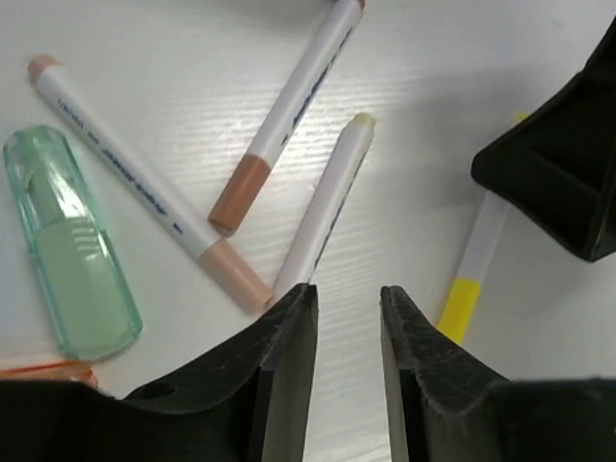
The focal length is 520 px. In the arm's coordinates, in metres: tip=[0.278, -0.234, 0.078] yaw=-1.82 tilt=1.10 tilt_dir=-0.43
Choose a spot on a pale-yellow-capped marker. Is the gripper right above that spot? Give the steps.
Pale-yellow-capped marker: at (326, 204)
Where the gripper would land: (295, 306)
Gap right in the image ≈ 0.010 m
Gap up in the image ≈ 0.042 m
Image right, in the arm's axes = (cos(yaw), sin(yaw)) = (cos(-1.82), sin(-1.82)) = (-0.247, -0.969)
Image up, in the arm's axes = (-sin(yaw), cos(yaw)) = (0.969, -0.247)
Move = gap right × image right + gap up × image up = 0.010 × (-0.247, -0.969) + 0.042 × (0.969, -0.247) = (0.038, -0.020) m
Goal = tip + move = (0.278, -0.234) + (0.038, -0.020) = (0.316, -0.254) m
Length of the move = √(0.038² + (-0.020)²) = 0.043 m
Lined up (within 0.02 m)? 0.043 ≥ 0.02, so no
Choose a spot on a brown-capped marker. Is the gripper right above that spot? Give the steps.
Brown-capped marker: at (290, 111)
Where the gripper would land: (295, 306)
Gap right in the image ≈ -0.007 m
Gap up in the image ≈ 0.080 m
Image right, in the arm's axes = (cos(yaw), sin(yaw)) = (cos(-1.82), sin(-1.82)) = (-0.247, -0.969)
Image up, in the arm's axes = (-sin(yaw), cos(yaw)) = (0.969, -0.247)
Move = gap right × image right + gap up × image up = -0.007 × (-0.247, -0.969) + 0.080 × (0.969, -0.247) = (0.079, -0.013) m
Goal = tip + move = (0.278, -0.234) + (0.079, -0.013) = (0.357, -0.247) m
Length of the move = √(0.079² + (-0.013)²) = 0.080 m
Lined up (within 0.02 m)? 0.080 ≥ 0.02, so no
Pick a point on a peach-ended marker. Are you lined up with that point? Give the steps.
Peach-ended marker: at (138, 178)
Where the gripper would land: (295, 306)
Gap right in the image ≈ -0.063 m
Gap up in the image ≈ 0.046 m
Image right, in the arm's axes = (cos(yaw), sin(yaw)) = (cos(-1.82), sin(-1.82)) = (-0.247, -0.969)
Image up, in the arm's axes = (-sin(yaw), cos(yaw)) = (0.969, -0.247)
Move = gap right × image right + gap up × image up = -0.063 × (-0.247, -0.969) + 0.046 × (0.969, -0.247) = (0.060, 0.050) m
Goal = tip + move = (0.278, -0.234) + (0.060, 0.050) = (0.338, -0.184) m
Length of the move = √(0.060² + 0.050²) = 0.078 m
Lined up (within 0.02 m)? 0.078 ≥ 0.02, so no
